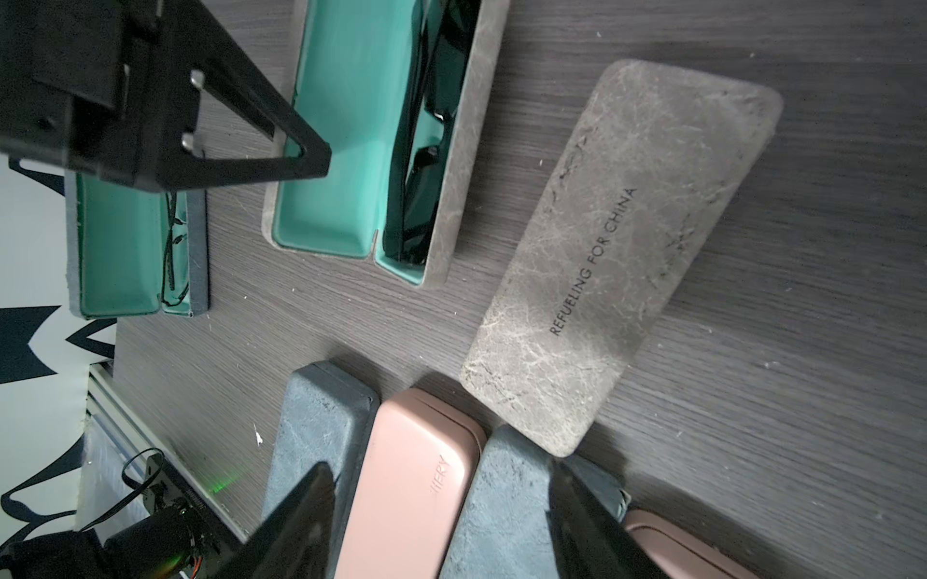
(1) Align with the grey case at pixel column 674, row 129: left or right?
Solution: right
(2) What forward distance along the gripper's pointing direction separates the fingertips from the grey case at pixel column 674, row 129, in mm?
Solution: 78 millimetres
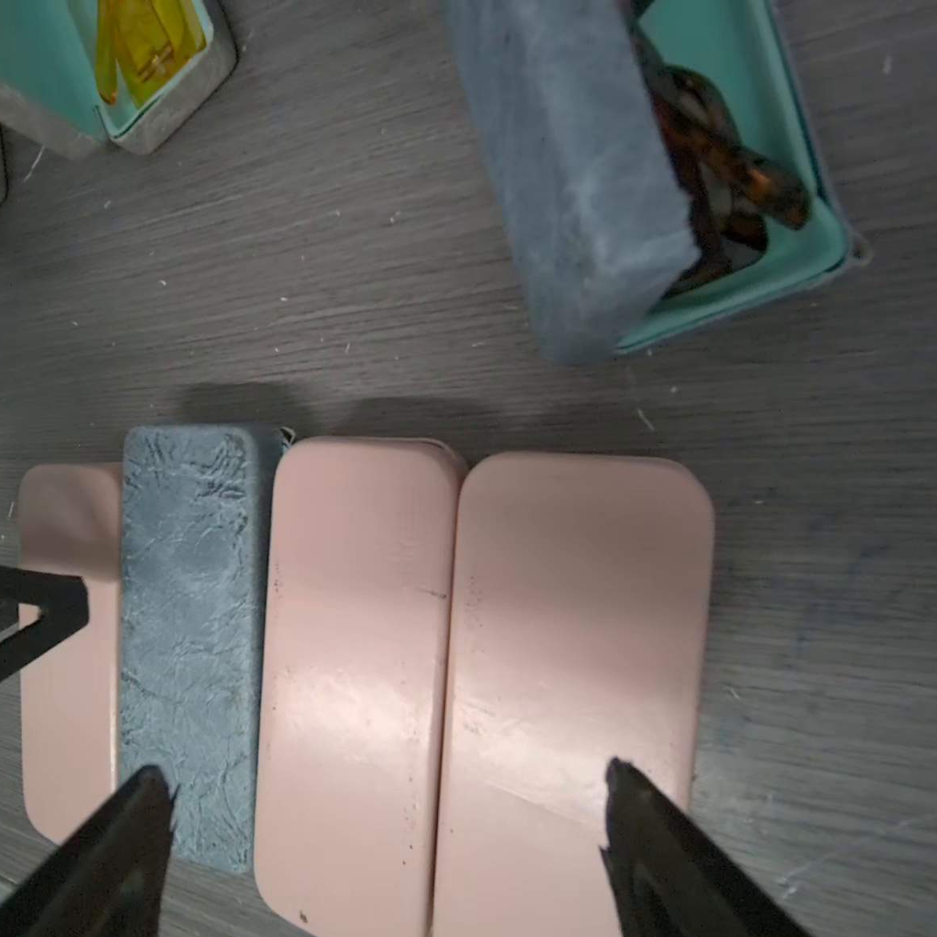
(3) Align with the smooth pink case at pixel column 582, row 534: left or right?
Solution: right
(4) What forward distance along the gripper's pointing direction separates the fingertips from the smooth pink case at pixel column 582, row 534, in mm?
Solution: 63 millimetres
